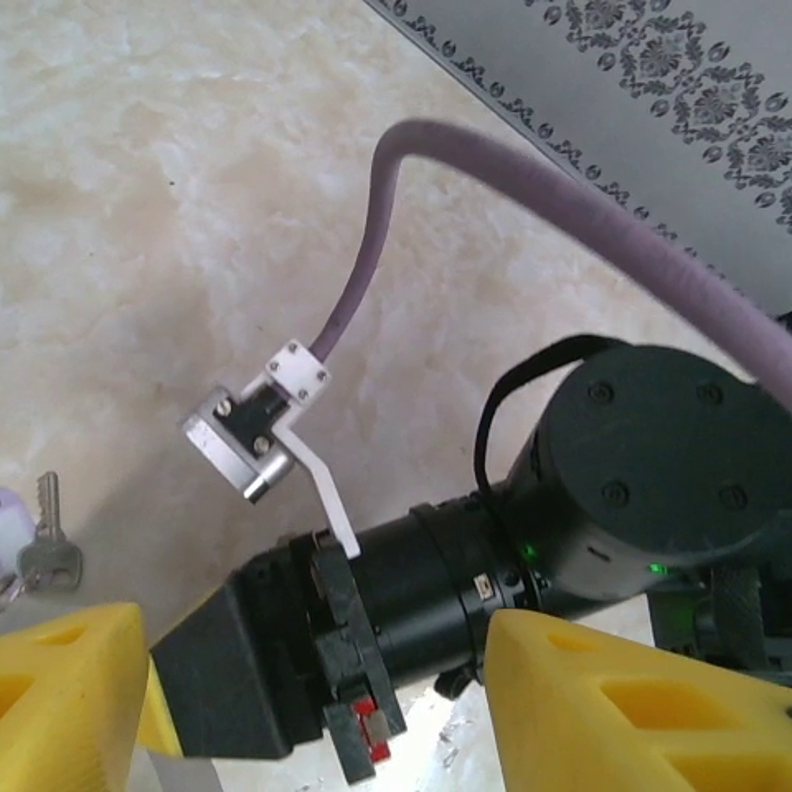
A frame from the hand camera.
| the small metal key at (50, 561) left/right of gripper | left |
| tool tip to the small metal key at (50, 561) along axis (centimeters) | 15 |
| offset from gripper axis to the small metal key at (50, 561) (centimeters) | 12 left / 11 down |
